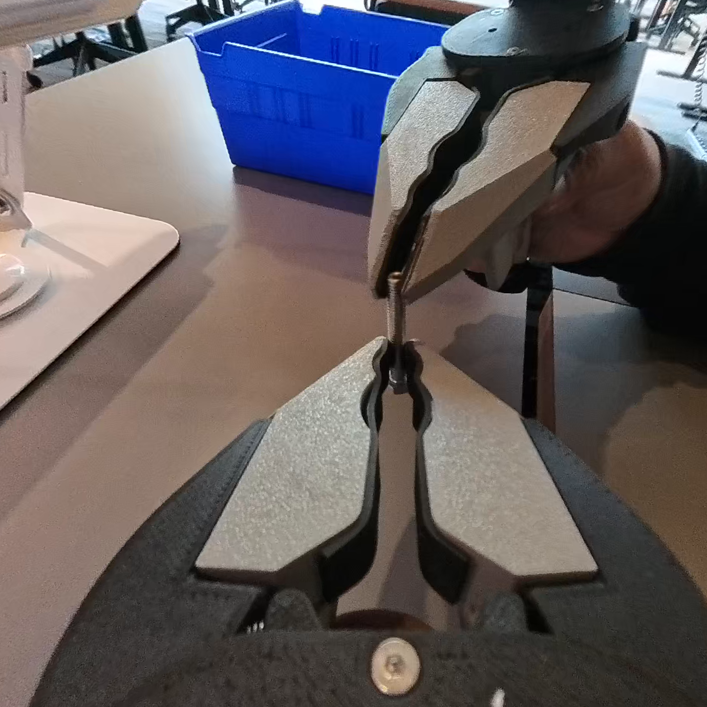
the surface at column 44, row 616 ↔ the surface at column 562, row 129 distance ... 0.257 metres
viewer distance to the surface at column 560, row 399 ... 0.242 metres
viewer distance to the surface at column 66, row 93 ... 0.549 metres
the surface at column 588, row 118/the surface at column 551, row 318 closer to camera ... the surface at column 588, row 118
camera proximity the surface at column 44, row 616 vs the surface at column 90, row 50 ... the surface at column 44, row 616
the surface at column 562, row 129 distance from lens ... 0.128 metres
